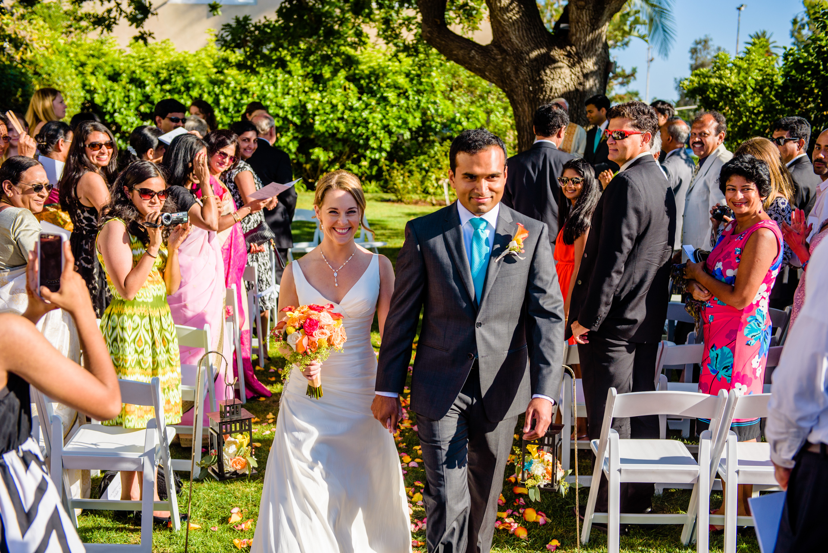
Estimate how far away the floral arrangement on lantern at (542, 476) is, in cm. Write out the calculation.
Edge pixels: (537, 445), (537, 501)
True span: about 28.9 cm
Apparent span = 501 - 445 = 56 px
Focal length: about 660 px
Depth = focal length * true span / apparent span = 660 * 28.9 / 56 = 340.6 cm
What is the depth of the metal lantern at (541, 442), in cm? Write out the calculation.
Edge pixels: (551, 423), (543, 489)
True span: about 34.4 cm
Apparent span = sqrt((551 - 543)^2 + (489 - 423)^2) = 66 px
Depth = focal length * true span / apparent span = 660 * 34.4 / 66 = 344.0 cm
